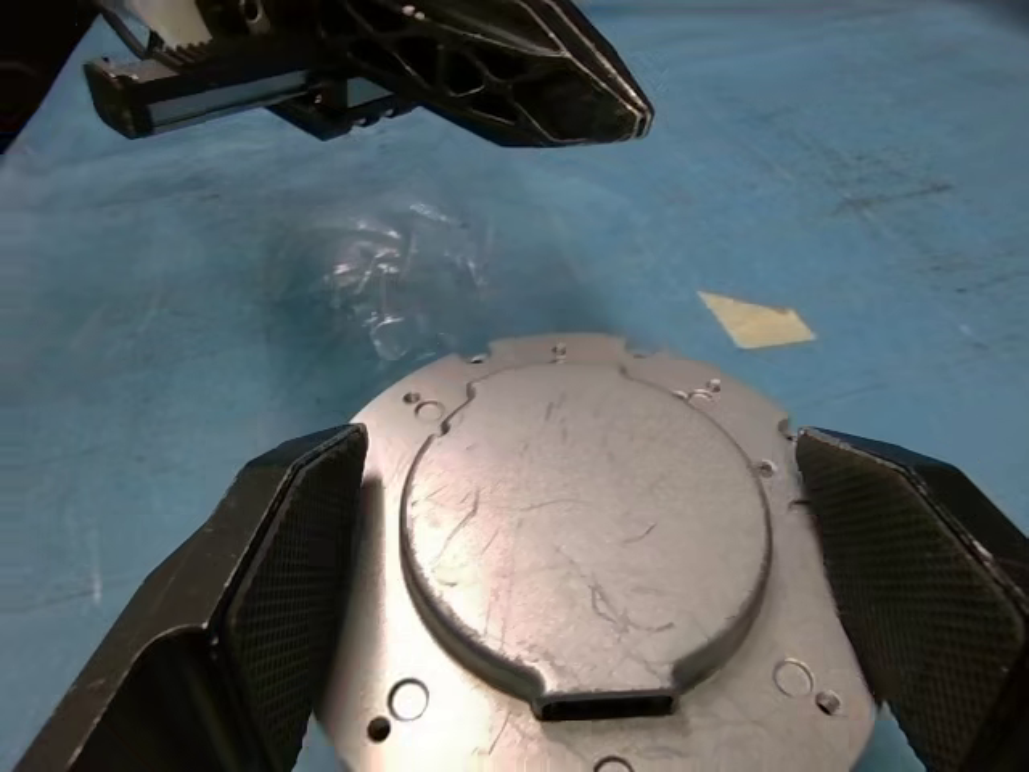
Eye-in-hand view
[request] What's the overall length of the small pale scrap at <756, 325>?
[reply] 1.1 inches
